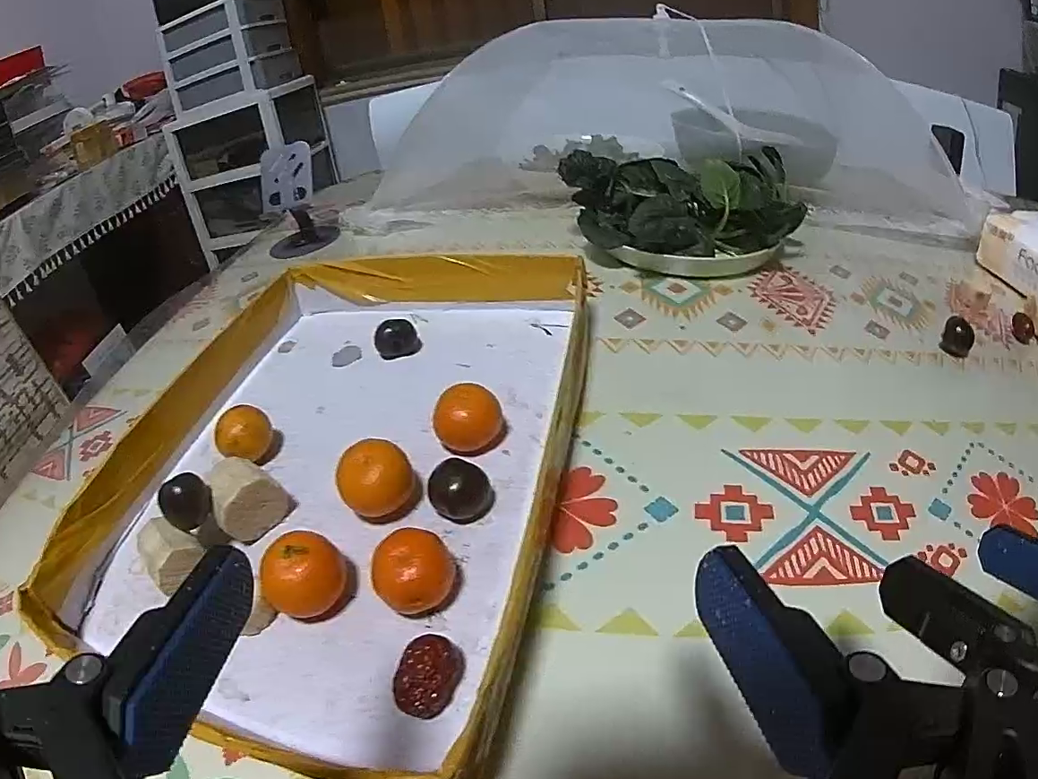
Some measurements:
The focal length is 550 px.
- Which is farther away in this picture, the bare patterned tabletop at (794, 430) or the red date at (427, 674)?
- The bare patterned tabletop, it's more distant.
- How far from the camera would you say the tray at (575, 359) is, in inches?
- Somewhere near 10.9 in.
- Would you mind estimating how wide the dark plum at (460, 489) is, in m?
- Somewhere near 0.031 m.
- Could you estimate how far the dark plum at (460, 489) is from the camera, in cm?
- 23.5 cm.
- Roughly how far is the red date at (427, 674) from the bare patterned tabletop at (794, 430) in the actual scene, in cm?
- That's roughly 21.8 cm.
